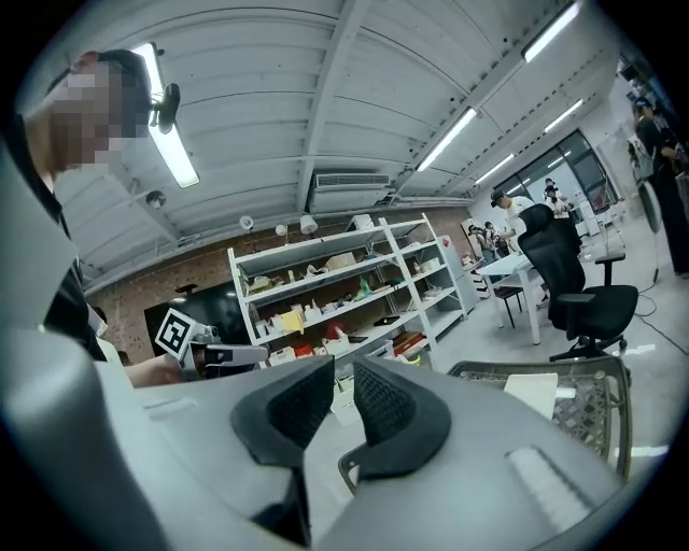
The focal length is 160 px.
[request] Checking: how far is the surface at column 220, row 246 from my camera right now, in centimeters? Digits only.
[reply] 204
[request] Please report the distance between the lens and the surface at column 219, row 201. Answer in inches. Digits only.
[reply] 70
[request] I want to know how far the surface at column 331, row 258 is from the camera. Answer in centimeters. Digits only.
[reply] 189
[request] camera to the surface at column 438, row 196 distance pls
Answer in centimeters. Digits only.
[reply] 394
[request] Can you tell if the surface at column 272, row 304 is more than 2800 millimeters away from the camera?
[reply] No
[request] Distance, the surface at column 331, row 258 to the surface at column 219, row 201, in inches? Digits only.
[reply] 69
